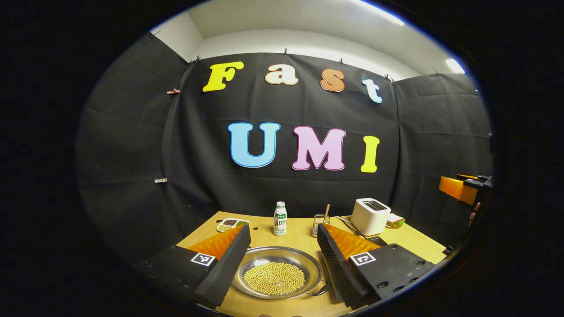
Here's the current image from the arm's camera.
> From the camera's point of view, which is nearer: the bench at column 303, row 235 or the point at column 257, row 108? Return JSON.
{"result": "bench at column 303, row 235"}
> Please report the distance between the lens and the point at column 294, row 86. Report lengths in meters. Return JSON.
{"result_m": 0.894}
> The point at column 306, row 144 — depth? Report lengths in meters. Return JSON.
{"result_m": 0.903}
